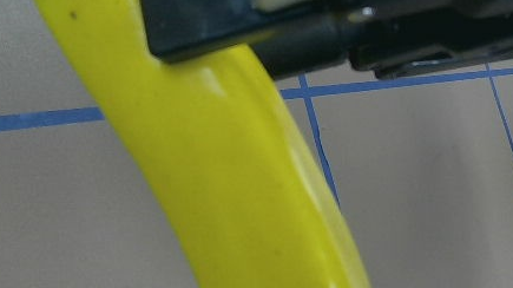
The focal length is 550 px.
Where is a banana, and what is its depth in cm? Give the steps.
Position in the image: (206, 126)
Opposite edges: (146, 178), (287, 111)
Apparent size = sqrt((287 - 146)**2 + (178 - 111)**2) = 156 px
Physical size ~ 3.7 cm
Distance from the camera = focal length * physical size / apparent size = 550 * 3.7 / 156 = 13.0 cm
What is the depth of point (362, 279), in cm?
12.9
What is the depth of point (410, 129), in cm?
64.1
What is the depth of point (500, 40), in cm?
12.3
